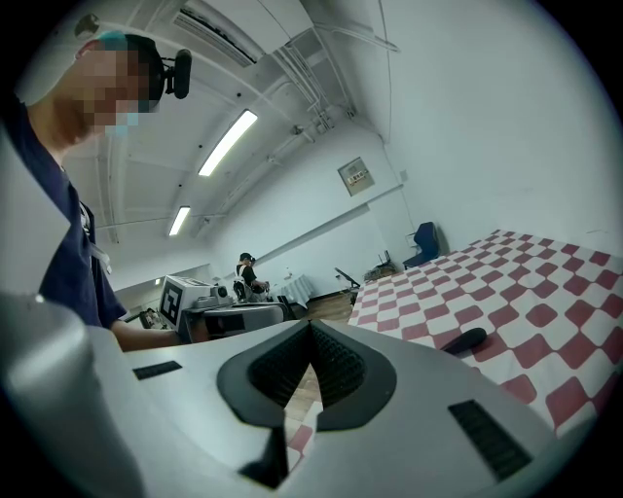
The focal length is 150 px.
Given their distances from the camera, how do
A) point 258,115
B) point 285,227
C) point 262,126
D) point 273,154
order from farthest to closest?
point 285,227
point 273,154
point 262,126
point 258,115

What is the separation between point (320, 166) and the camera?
253.5 centimetres

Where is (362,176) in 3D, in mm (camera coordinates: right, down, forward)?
(864, -1195, 2289)

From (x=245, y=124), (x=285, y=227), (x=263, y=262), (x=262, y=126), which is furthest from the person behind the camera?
(x=263, y=262)

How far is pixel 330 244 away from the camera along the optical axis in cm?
278.0

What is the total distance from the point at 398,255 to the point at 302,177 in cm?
227.1

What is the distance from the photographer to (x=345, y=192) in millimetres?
2461

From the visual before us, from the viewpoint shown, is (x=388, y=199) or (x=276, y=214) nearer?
(x=388, y=199)

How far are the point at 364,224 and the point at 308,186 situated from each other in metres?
1.272

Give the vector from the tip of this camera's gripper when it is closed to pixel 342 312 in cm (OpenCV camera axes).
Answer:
(49.6, 100.7, 211.7)

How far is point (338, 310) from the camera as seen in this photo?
2.323 metres

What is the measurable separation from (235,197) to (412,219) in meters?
3.729

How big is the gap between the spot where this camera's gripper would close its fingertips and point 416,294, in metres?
0.665

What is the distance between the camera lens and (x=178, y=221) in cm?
247.0

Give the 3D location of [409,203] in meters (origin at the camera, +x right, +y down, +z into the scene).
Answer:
(1.568, -0.693, 2.066)

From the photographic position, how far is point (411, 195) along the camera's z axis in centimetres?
202.0

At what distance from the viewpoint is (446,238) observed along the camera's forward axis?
1451 millimetres

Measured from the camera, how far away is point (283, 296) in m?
2.614

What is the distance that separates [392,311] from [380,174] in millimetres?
2332

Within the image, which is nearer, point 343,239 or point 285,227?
point 343,239

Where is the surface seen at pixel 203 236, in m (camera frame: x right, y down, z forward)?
(-3.646, -0.338, 4.340)

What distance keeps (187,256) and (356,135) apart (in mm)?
5347

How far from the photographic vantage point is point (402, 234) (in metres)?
2.205

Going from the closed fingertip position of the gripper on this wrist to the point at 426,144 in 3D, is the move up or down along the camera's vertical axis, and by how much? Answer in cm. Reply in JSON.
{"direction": "up", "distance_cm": 95.6}

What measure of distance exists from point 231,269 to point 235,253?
63.0 centimetres

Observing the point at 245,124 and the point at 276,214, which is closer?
the point at 245,124

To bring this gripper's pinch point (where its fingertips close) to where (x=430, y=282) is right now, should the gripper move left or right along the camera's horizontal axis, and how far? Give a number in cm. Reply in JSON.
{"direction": "right", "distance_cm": 55.9}
